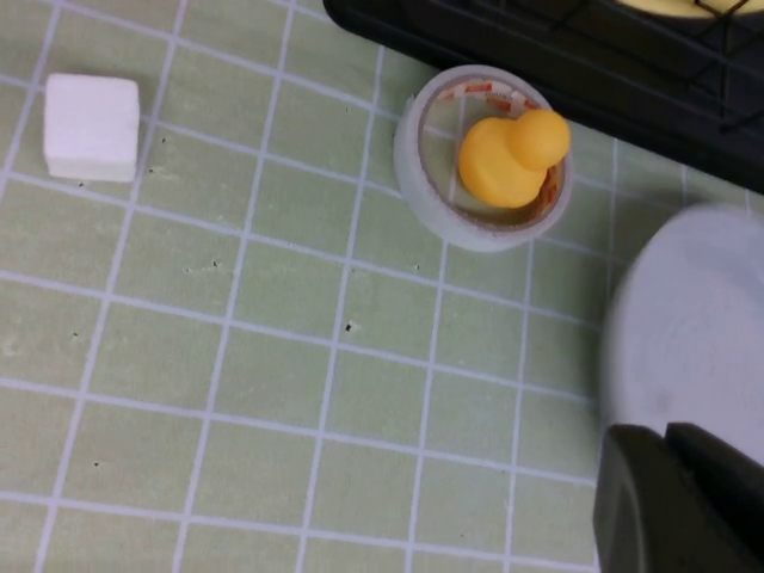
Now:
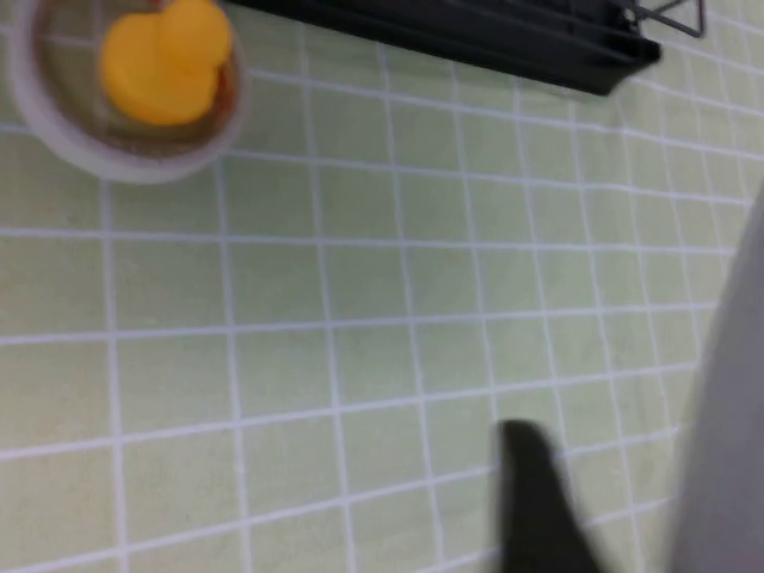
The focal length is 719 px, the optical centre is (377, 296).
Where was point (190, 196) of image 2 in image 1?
[506, 267]
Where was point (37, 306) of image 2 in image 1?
[383, 329]
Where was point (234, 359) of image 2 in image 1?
[520, 411]
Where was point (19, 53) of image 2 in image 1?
[410, 137]
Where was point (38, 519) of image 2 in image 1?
[356, 498]
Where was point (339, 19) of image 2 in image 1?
[652, 141]
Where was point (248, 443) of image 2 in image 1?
[521, 487]
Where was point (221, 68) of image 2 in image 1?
[550, 169]
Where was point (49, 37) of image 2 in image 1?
[425, 127]
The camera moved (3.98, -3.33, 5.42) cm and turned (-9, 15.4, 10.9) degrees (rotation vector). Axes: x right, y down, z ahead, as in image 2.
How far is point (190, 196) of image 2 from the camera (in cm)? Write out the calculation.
Same point in image 1: (506, 267)
Lens distortion: small
Corrected for the turn = (506, 267) rotated by (9, -15.4, -10.9) degrees = (294, 147)
Disparity in x = 294 - 190 = 104 px
Pixels from centre = 294 - 377 = -83 px
Depth = (focal length × move right - pixels from centre × move ahead) / disparity = (719 × 3.98 - (-83) × 5.42) / 104 = (2861.62 - (-449.86)) / 104 = 3311.48 / 104 = 31.8 cm
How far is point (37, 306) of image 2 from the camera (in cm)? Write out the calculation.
Same point in image 1: (383, 329)
Lens distortion: small
Corrected for the turn = (383, 329) rotated by (9, -15.4, -10.9) degrees = (181, 232)
Disparity in x = 181 - 37 = 144 px
Pixels from centre = 181 - 377 = -196 px
Depth = (focal length × move right - pixels from centre × move ahead) / disparity = (719 × 3.98 - (-196) × 5.42) / 144 = (2861.62 - (-1062.32)) / 144 = 3923.94 / 144 = 27.2 cm
